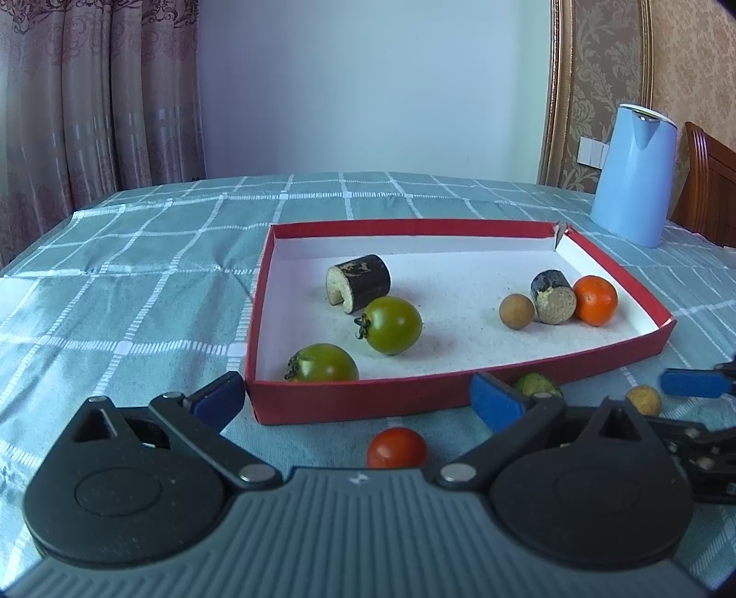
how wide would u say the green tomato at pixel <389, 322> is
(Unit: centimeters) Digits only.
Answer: 3.6
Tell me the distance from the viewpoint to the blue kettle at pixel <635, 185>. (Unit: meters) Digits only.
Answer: 0.404
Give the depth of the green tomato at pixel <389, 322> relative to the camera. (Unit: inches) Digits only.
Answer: 7.6
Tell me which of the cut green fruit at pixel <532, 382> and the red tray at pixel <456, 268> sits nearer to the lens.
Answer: cut green fruit
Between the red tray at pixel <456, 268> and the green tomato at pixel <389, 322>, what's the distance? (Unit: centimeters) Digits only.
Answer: 13.7
